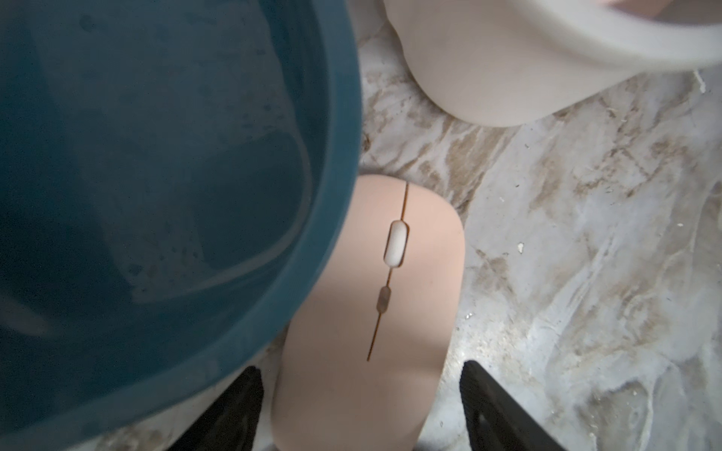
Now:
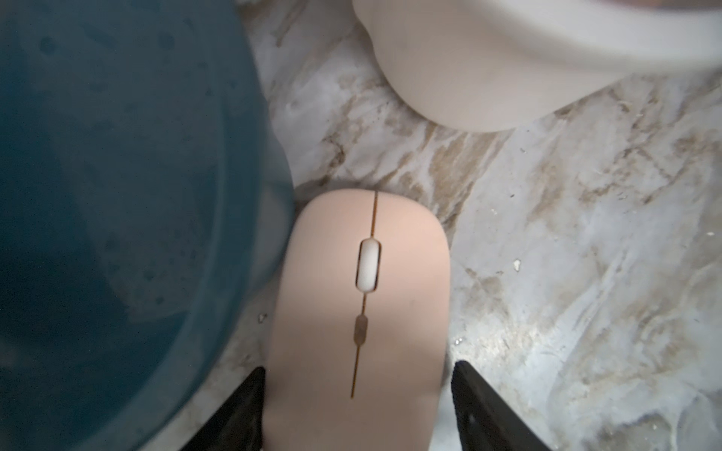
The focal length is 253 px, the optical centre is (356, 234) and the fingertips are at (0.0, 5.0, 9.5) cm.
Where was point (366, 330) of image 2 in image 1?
[388, 300]
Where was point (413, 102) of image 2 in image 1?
[435, 97]
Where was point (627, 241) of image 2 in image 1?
[613, 229]
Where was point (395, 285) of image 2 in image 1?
[418, 263]
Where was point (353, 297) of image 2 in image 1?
[380, 269]
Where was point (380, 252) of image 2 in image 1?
[408, 233]
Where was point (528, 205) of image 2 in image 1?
[531, 195]
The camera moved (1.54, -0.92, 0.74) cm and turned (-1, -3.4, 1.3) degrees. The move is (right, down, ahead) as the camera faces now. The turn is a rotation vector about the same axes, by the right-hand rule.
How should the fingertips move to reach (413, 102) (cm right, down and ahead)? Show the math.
Match in image 1: (435, 97)
Lens distortion: small
Corrected for the turn = (435, 97) rotated by (1, 3.4, -1.3) degrees = (449, 86)
Shift in x = 449 - 413 = 36 px
Pixels from centre = 449 - 356 = 93 px
Depth = (focal length * move right - pixels from centre * move ahead) / shift = (253 * 1.54 - 93 * 0.74) / 36 = (389.62 - 68.82) / 36 = 320.8 / 36 = 8.9 cm
Right of the camera: about 2.0 cm
Down from the camera: about -4.4 cm
From the fingertips = (right, down, depth) - fingertips = (2.0, -4.4, 8.9) - (0.0, 5.0, 9.5) = (2.0, -9.4, -0.6) cm
Would closing now pinch that exact spot? no
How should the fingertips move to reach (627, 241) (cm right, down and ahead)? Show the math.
Match in image 1: (613, 229)
Lens distortion: small
Corrected for the turn = (613, 229) rotated by (1, 3.4, -1.3) degrees = (645, 218)
Shift in y = 218 - 241 = -23 px
Pixels from centre = 218 - 234 = -16 px
Depth = (focal length * move down - pixels from centre * move ahead) / shift = (253 * (-0.92) - (-16) * 0.74) / (-23) = (-232.76 - (-11.84)) / (-23) = -220.92 / (-23) = 9.6 cm
Right of the camera = (x - centre x) * depth / focal length = (627 - 356) * 9.6 / 253 = 10.3 cm
Down from the camera = (y - centre y) * depth / focal length = (241 - 234) * 9.6 / 253 = 0.3 cm
From the fingertips = (right, down, depth) - fingertips = (10.3, 0.3, 9.6) - (0.0, 5.0, 9.5) = (10.3, -4.7, 0.1) cm
Would closing now pinch that exact spot? no
